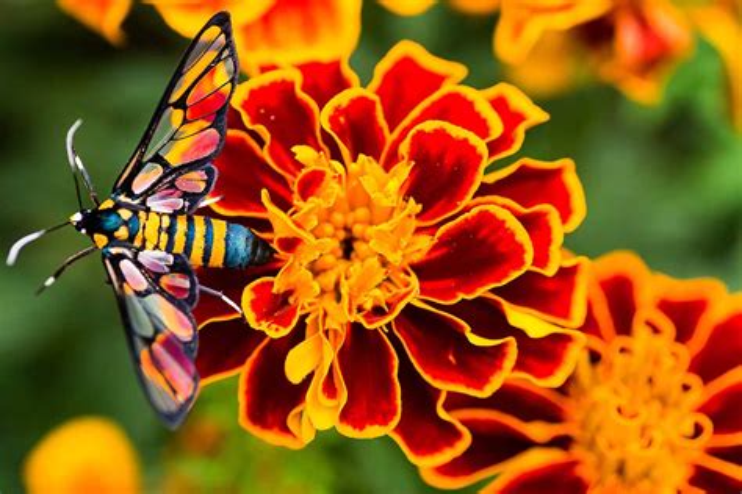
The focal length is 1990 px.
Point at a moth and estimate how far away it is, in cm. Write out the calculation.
Position in the image: (166, 222)
Edges: (160, 416), (210, 19)
Size in the image = √((210 - 160)² + (416 - 19)²) = 400 px
Actual size ≈ 3.9 cm
Distance = focal length · actual size / size in the image = 1990 · 3.9 / 400 = 19.4 cm
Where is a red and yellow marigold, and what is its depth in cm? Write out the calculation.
Position in the image: (389, 252)
Edges: (360, 436), (420, 49)
Size in the image = √((420 - 360)² + (436 - 49)²) = 392 px
Actual size ≈ 3.9 cm
Distance = focal length · actual size / size in the image = 1990 · 3.9 / 392 = 19.8 cm
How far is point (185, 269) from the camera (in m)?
0.19
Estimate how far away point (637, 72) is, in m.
0.24
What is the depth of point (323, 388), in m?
0.19
